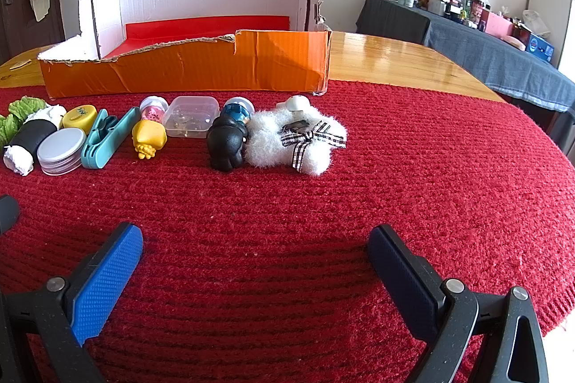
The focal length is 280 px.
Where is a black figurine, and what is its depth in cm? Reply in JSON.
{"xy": [229, 142], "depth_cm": 14.0}
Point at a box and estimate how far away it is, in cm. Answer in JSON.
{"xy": [185, 64], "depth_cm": 19.8}
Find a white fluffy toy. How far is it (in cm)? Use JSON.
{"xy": [295, 141], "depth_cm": 14.4}
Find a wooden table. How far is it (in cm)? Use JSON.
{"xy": [388, 51], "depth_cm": 38.2}
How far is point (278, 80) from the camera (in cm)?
21.6
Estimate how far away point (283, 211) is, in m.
0.125
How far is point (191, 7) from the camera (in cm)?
35.9
